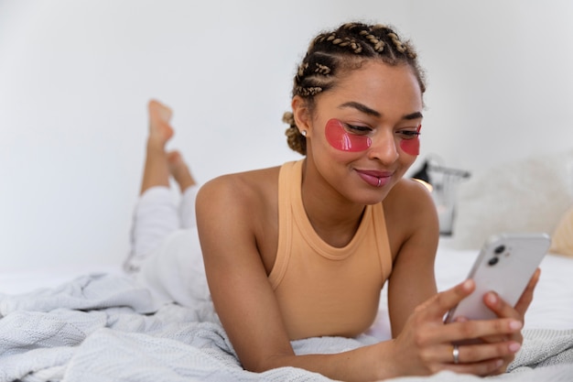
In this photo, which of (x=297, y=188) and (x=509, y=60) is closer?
(x=297, y=188)

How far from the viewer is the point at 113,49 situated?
349 centimetres

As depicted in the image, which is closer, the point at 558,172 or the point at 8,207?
the point at 558,172

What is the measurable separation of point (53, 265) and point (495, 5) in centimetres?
262

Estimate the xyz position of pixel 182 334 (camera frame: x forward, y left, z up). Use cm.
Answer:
(114, 18, -25)

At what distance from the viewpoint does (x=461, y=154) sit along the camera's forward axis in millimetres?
3418

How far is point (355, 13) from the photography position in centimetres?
384

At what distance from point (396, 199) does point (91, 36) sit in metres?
2.62

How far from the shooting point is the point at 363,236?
125cm

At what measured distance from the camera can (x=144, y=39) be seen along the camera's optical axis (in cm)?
356

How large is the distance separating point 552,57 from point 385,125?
219cm

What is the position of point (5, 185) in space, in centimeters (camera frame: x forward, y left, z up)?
(337, 146, 3)

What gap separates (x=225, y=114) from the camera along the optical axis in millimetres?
3699

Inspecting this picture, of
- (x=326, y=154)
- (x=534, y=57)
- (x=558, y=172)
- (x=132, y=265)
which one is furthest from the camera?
(x=534, y=57)

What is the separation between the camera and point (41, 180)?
11.1ft

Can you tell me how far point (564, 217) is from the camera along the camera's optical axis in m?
2.27

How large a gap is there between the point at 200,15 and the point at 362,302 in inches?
109

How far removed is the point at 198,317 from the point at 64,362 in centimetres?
53

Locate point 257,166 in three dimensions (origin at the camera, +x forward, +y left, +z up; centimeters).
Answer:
(376, 17, 14)

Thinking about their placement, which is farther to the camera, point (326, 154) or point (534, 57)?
point (534, 57)

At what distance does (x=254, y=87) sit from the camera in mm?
3752

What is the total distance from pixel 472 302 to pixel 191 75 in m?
3.11

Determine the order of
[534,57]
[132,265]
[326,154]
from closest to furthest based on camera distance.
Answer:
1. [326,154]
2. [132,265]
3. [534,57]
